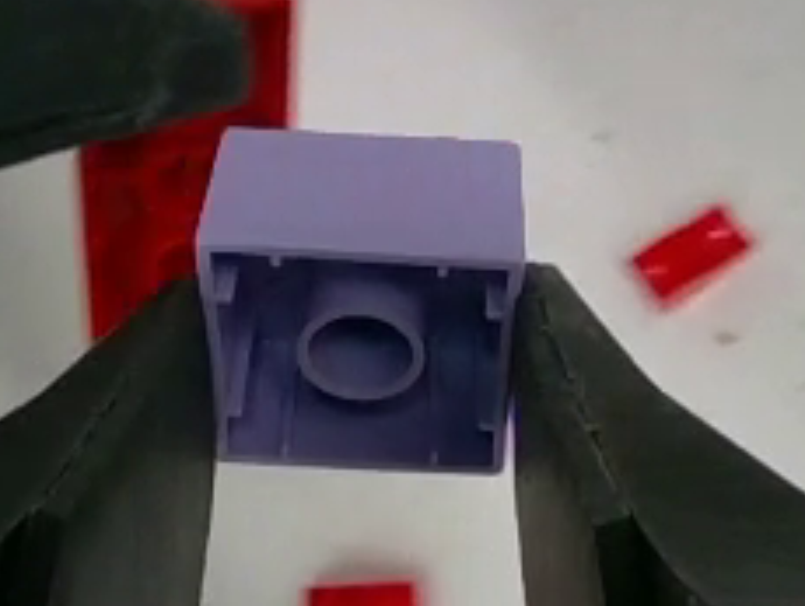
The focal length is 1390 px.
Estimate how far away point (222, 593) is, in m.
0.414
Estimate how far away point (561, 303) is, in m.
0.130
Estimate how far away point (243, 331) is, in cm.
14.1
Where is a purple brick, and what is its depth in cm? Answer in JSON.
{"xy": [358, 253], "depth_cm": 13.1}
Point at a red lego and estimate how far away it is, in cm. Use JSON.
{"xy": [141, 183], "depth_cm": 20.6}
